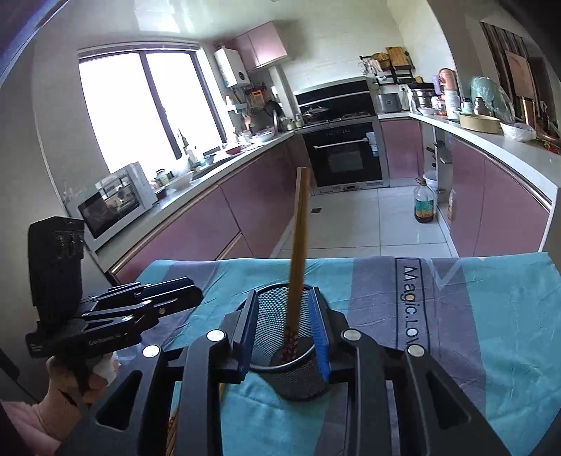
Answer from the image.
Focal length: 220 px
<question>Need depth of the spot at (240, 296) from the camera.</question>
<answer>around 0.327 m</answer>
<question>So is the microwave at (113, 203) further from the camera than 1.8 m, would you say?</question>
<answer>no</answer>
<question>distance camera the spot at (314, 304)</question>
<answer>around 0.096 m</answer>
